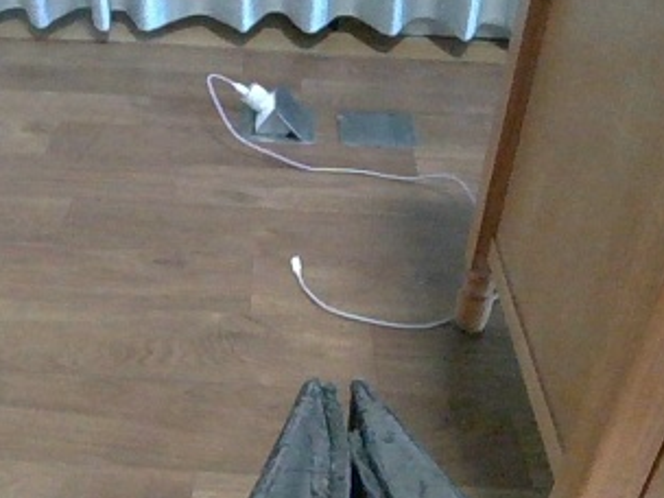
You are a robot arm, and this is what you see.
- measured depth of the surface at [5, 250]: 1.056 m.
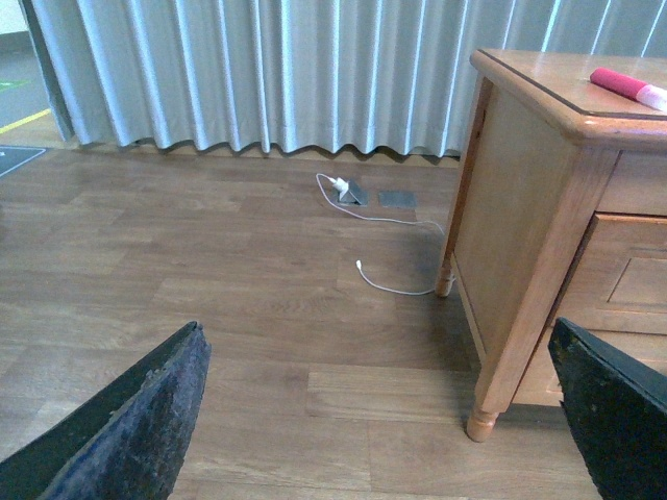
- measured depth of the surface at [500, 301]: 0.563 m.
